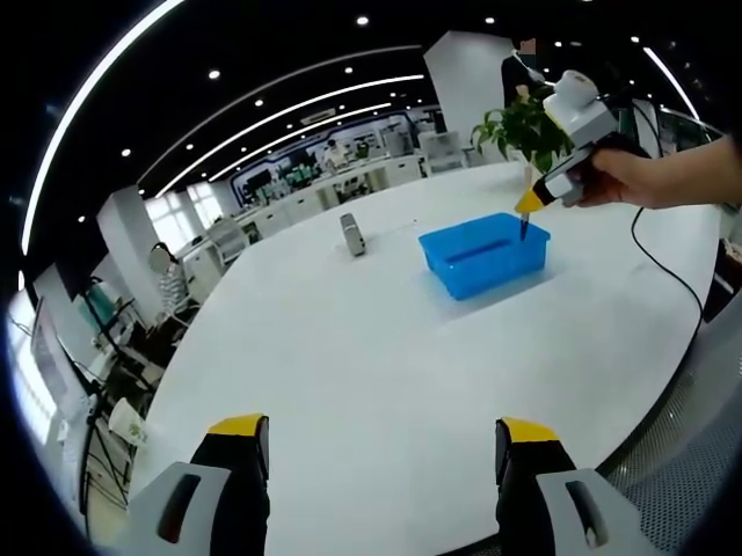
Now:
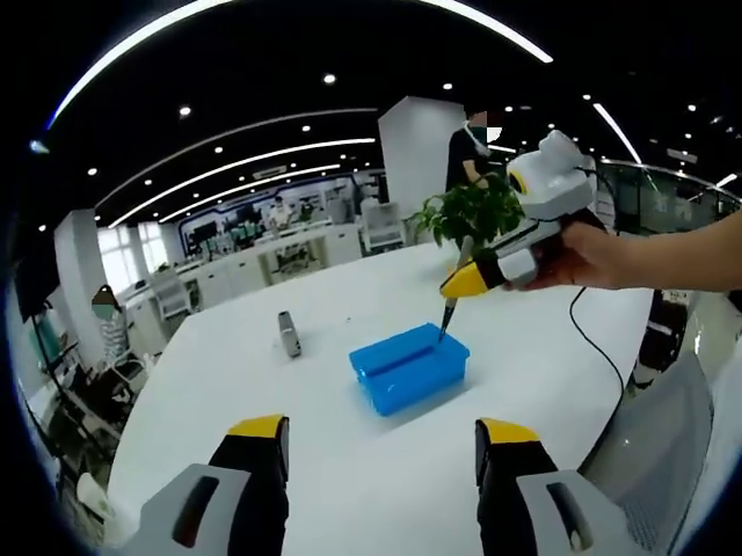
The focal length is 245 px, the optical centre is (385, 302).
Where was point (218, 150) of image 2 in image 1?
[258, 103]
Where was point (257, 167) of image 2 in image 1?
[304, 113]
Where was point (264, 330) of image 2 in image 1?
[327, 240]
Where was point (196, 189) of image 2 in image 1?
[242, 143]
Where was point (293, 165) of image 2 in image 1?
[342, 107]
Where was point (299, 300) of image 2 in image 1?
[362, 212]
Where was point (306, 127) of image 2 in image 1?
[349, 69]
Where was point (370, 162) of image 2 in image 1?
[422, 99]
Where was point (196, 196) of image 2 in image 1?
[244, 150]
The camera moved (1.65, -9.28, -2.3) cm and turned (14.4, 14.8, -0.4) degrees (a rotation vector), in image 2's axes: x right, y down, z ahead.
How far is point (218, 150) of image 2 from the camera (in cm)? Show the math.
Same point in image 1: (258, 103)
Lens distortion: too large to triangulate
Depth ≈ 257.6 cm
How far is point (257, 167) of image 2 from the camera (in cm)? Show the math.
Same point in image 1: (304, 113)
Lens distortion: too large to triangulate
Depth ≈ 422.8 cm
